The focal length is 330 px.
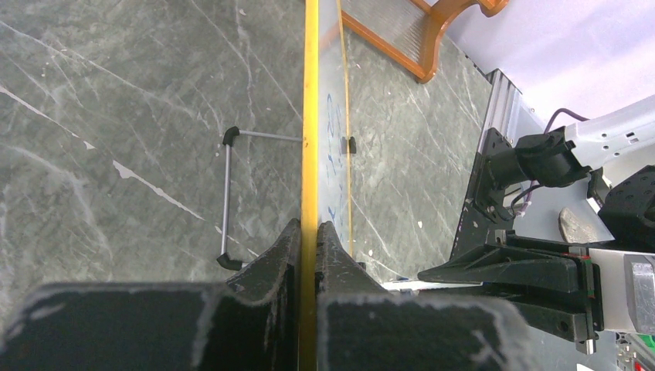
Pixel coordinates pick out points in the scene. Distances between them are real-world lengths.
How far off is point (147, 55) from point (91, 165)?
0.14 m

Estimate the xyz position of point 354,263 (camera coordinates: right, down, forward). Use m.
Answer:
(0.008, 0.021, 0.095)

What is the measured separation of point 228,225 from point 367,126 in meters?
0.26

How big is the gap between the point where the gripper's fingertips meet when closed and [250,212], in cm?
23.3

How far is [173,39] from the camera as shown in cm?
37.5

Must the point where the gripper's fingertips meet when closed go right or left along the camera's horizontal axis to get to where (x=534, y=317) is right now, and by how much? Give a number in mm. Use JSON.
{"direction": "right", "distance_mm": 171}

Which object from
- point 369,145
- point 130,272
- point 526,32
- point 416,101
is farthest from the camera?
point 526,32

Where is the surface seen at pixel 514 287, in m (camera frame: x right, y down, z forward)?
(0.163, 0.087, 0.286)

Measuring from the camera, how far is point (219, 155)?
1.204 ft

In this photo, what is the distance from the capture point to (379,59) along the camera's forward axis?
1.823ft

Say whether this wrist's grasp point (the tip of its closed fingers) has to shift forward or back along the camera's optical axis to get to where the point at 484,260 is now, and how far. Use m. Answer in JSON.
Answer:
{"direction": "forward", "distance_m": 0.161}

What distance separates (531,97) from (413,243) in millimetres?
557

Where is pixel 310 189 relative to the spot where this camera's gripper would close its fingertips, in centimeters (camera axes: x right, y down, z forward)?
(0.0, -1.7, -1.7)

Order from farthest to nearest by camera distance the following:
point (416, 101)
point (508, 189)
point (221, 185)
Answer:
point (508, 189), point (416, 101), point (221, 185)

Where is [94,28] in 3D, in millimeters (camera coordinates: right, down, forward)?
(-236, -162, 335)

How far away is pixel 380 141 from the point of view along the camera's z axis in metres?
0.50

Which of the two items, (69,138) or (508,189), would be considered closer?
(69,138)

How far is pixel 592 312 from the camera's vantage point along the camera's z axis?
0.25 meters

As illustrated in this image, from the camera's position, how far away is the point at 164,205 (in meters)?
0.33

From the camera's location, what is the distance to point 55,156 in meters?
0.29

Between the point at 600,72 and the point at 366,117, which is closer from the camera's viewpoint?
the point at 366,117

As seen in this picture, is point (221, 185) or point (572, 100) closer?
point (221, 185)

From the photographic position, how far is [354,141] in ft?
1.54

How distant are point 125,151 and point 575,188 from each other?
0.93 metres

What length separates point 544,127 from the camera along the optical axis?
0.80 meters

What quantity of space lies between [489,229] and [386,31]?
0.39m
